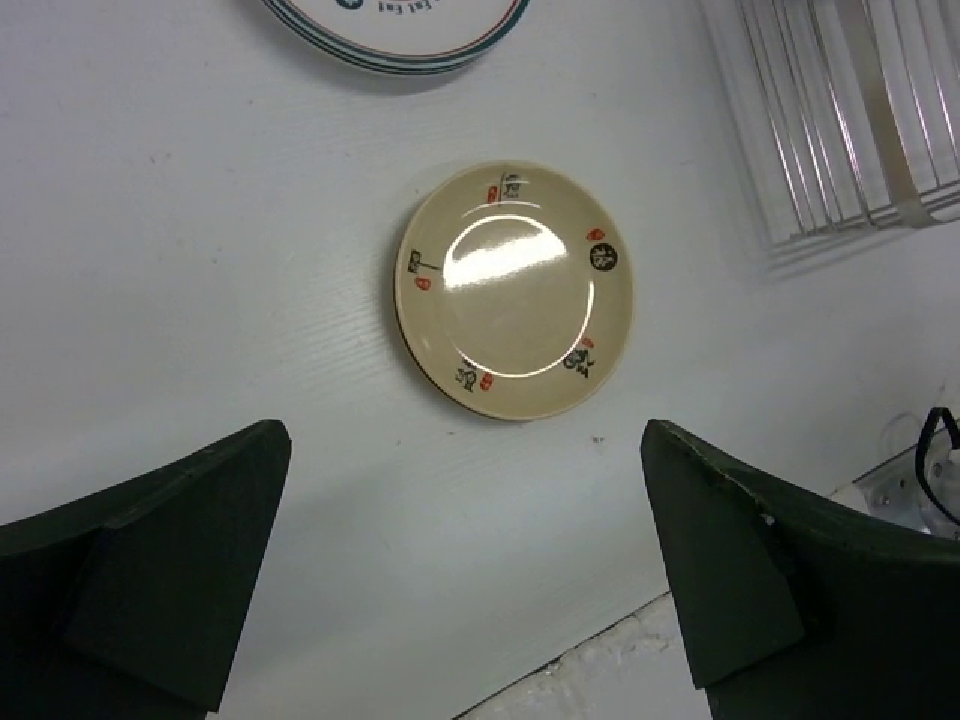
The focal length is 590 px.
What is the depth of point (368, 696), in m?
0.313
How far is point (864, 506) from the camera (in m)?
0.442
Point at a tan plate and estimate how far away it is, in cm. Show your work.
Pixel: (515, 281)
Edges: (513, 162), (513, 419)
Size in pixels = 419 - 162 = 257 px
True size ≈ 14.6 cm
Distance from the camera = focal length × true size / size in pixels = 590 × 14.6 / 257 = 33.5 cm
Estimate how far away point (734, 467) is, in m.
0.107
